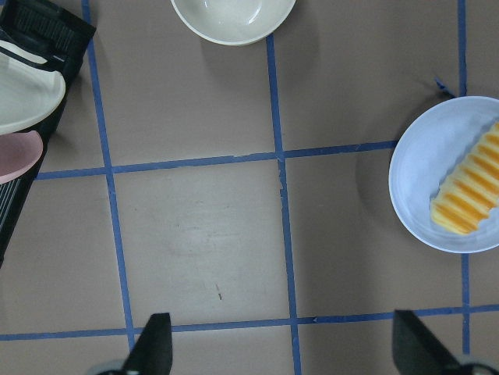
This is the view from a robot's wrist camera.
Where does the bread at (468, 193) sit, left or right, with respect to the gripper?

right

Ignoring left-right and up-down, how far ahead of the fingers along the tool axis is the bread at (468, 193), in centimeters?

28.7

